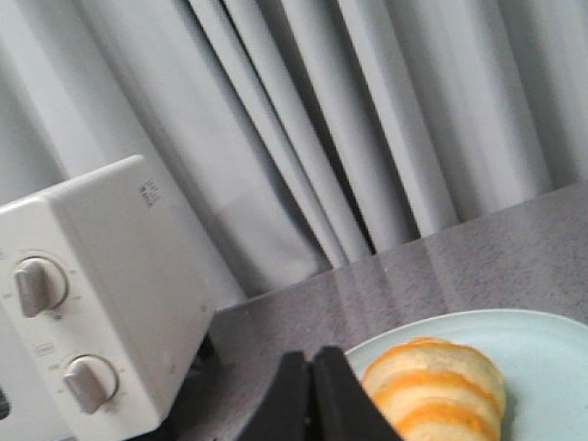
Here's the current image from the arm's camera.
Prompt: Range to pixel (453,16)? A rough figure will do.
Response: 26 inches

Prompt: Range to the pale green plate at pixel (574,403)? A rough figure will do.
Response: 12 inches

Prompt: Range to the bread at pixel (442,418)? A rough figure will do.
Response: 11 inches

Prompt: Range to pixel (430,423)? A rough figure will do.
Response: 11 inches

